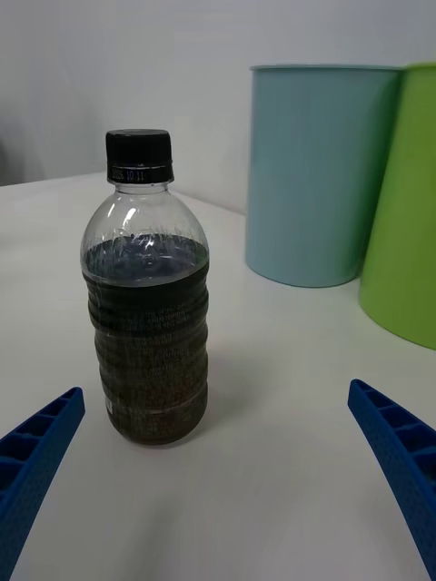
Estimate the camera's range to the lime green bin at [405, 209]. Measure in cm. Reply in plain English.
I'd say 29.9 centimetres.
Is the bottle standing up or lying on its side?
Standing upright
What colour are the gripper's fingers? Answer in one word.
Blue
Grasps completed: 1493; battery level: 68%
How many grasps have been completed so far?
1493 grasps have been completed so far.
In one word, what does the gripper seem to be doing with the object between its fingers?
Grasping
